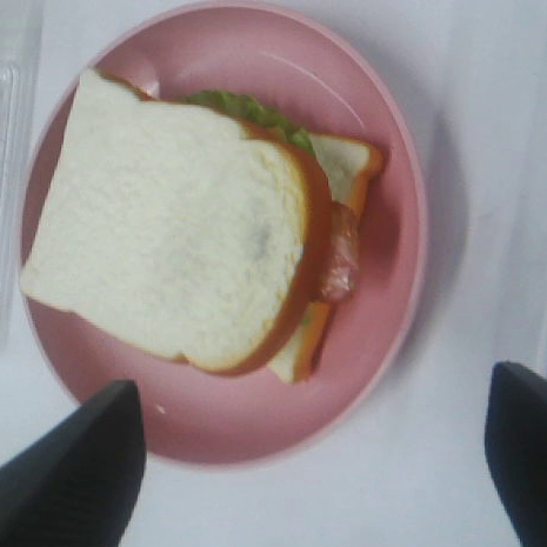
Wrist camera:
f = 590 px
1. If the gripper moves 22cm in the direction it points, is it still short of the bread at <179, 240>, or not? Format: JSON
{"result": false}
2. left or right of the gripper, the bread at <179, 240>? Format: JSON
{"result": "left"}
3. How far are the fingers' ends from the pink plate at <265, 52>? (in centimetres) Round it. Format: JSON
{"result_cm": 19}
